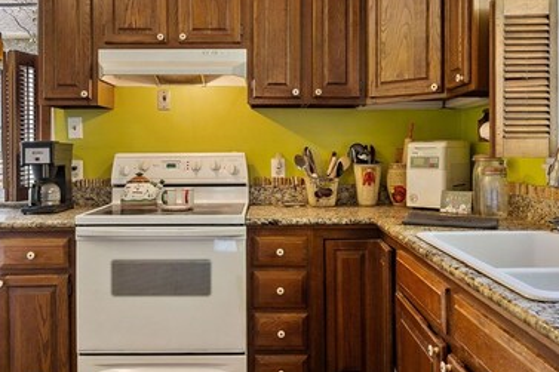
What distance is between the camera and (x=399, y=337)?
2084mm

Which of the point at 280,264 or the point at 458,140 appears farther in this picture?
the point at 458,140

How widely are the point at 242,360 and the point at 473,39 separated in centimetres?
167

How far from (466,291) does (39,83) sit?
2.28 metres

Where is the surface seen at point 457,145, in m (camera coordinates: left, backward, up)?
(-0.87, -2.62, 0.20)

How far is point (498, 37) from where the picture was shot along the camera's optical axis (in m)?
1.98

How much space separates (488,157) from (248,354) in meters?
1.35

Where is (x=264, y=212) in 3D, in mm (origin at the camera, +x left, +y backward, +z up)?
(75, -2598, -128)

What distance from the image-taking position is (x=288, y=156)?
3016 mm

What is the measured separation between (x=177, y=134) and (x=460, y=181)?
5.03 feet

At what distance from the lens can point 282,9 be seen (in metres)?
2.64

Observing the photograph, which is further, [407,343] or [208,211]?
[208,211]

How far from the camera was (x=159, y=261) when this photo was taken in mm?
2328

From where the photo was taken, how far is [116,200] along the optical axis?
283 cm

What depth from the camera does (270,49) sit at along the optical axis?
266 centimetres

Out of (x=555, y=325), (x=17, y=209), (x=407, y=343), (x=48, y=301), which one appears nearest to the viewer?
(x=555, y=325)

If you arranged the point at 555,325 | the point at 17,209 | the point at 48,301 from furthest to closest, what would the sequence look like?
1. the point at 17,209
2. the point at 48,301
3. the point at 555,325

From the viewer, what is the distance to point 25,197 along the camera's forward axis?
2902 millimetres

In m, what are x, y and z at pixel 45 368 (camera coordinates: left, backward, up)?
(1.04, -2.36, -0.81)

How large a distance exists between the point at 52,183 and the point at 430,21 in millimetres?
2013

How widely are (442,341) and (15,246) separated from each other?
71.4 inches

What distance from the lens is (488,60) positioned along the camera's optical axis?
6.83 feet

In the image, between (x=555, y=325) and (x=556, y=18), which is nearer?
(x=555, y=325)
